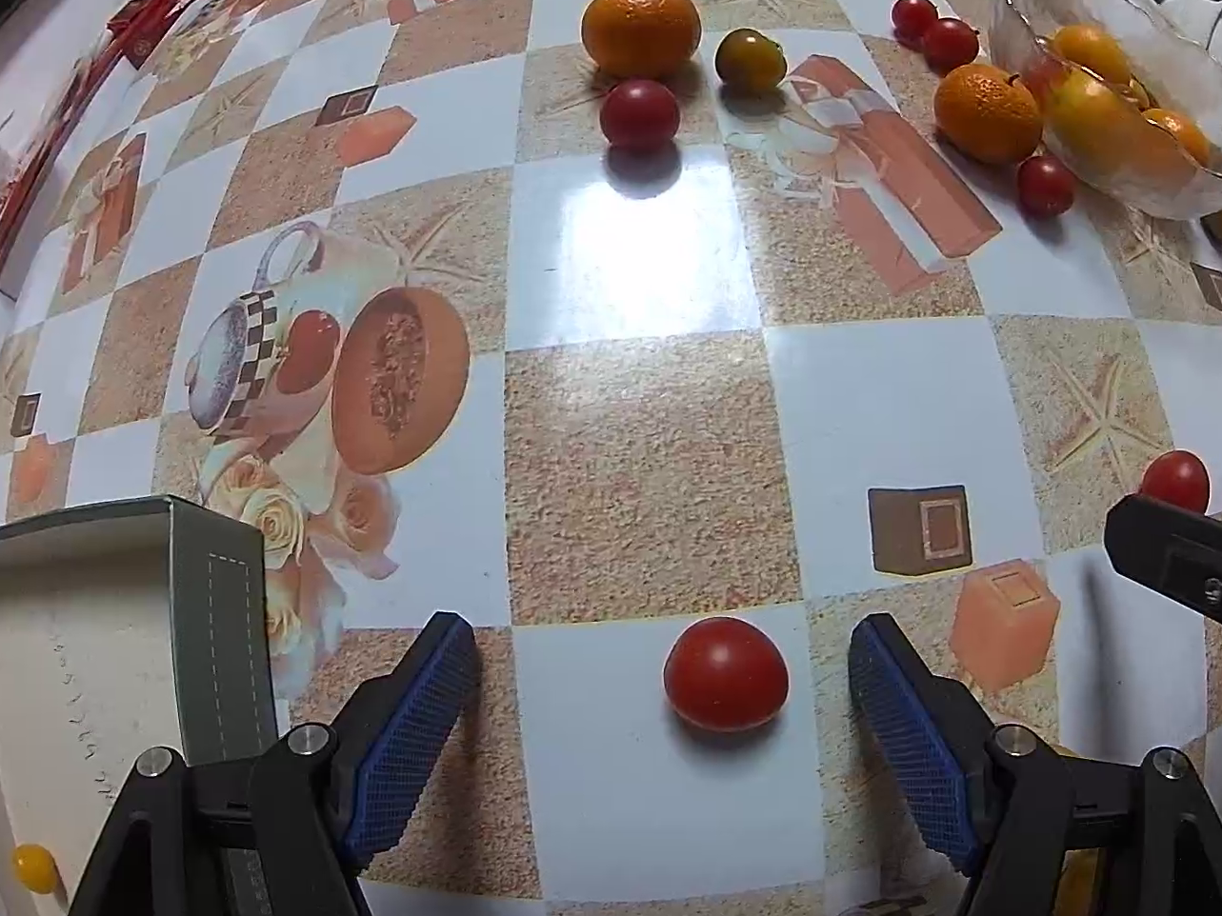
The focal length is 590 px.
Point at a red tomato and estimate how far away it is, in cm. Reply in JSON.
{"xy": [725, 672], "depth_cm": 10.2}
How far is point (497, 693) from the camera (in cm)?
11.8
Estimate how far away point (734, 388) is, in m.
0.135
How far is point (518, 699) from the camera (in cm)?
11.8
